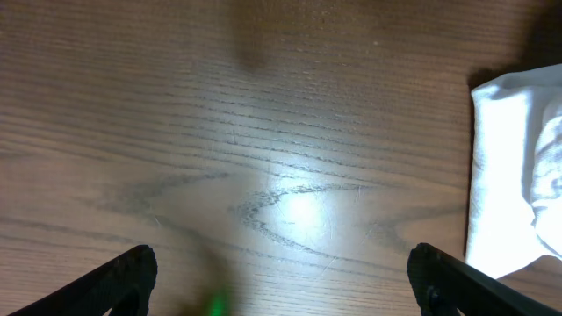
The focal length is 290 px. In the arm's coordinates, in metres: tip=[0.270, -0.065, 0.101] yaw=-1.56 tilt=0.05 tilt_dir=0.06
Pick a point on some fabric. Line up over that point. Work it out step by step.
Fabric: at (515, 190)
Going straight down, the gripper lands at: (282, 142)
Error right in the image ≈ 0.173 m
Error up in the image ≈ -0.034 m
Image right, in the arm's axes = (cos(yaw), sin(yaw)) = (cos(-1.56), sin(-1.56)) = (0.011, -1.000)
Image up, in the arm's axes = (-sin(yaw), cos(yaw)) = (1.000, 0.011)
Move = error right × image right + error up × image up = 0.173 × (0.011, -1.000) + (-0.034) × (1.000, 0.011) = (-0.032, -0.173) m
New position = tip + move = (0.270, -0.065) + (-0.032, -0.173) = (0.238, -0.238) m
Distance to move = √((-0.032)² + (-0.173)²) = 0.176 m
Lined up already (within 0.02 m)? 0.176 ≥ 0.02, so no
